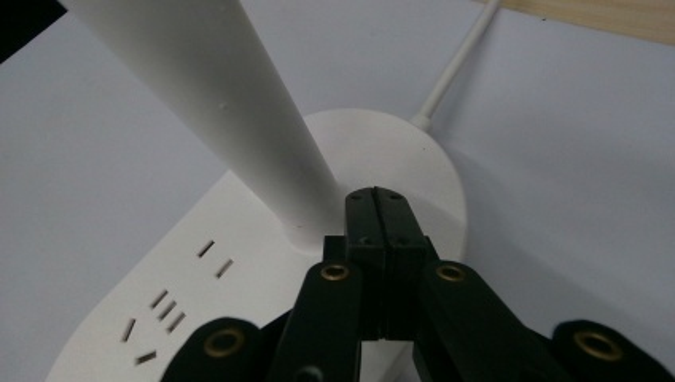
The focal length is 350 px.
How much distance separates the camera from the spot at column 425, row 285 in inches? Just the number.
3

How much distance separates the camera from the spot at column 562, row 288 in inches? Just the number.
5

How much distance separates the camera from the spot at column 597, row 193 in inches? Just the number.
5

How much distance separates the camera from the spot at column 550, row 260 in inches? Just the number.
5

